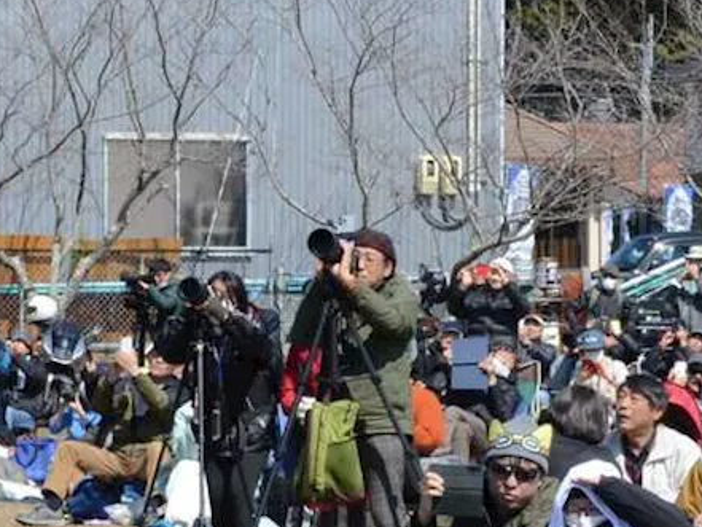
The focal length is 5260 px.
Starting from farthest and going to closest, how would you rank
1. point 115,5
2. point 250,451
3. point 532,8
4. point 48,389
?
point 532,8 → point 115,5 → point 48,389 → point 250,451

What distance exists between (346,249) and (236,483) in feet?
11.5

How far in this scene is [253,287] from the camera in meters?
54.7

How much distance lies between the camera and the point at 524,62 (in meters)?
61.8

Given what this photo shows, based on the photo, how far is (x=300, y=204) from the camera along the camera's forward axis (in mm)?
60308

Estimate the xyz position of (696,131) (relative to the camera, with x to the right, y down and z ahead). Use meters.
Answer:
(3.95, -1.51, 60.23)

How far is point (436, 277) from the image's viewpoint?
44133 millimetres

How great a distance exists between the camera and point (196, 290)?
2325 centimetres

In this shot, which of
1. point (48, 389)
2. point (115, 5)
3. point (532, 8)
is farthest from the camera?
point (532, 8)

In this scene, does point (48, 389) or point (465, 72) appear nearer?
point (48, 389)

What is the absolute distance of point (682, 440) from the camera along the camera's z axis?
818 inches

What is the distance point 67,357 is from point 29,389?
2.95 m

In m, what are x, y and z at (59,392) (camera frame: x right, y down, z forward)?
(-2.42, 1.07, 43.77)

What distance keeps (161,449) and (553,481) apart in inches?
527

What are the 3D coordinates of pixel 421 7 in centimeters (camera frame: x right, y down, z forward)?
(80, -292, 6017)

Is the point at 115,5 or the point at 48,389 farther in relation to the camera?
the point at 115,5

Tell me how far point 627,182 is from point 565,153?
15.2ft

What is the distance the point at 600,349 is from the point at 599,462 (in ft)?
61.7

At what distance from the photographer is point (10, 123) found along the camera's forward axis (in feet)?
186

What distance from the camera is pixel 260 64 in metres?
59.2

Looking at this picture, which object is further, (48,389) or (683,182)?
(683,182)

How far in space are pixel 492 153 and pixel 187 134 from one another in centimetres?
355

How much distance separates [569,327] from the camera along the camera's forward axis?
43312mm
